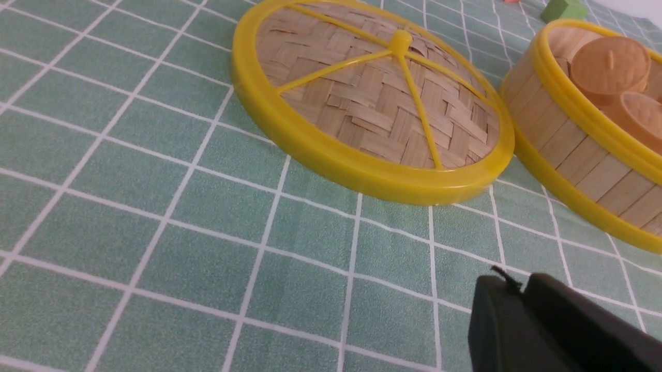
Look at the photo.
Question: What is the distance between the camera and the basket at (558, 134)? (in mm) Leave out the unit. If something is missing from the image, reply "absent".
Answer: 342

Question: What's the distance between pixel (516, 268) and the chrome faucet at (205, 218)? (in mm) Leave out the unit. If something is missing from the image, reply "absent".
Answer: absent

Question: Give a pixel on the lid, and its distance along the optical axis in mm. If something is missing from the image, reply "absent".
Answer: (382, 97), 304 millimeters

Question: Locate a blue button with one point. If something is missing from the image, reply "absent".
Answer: absent

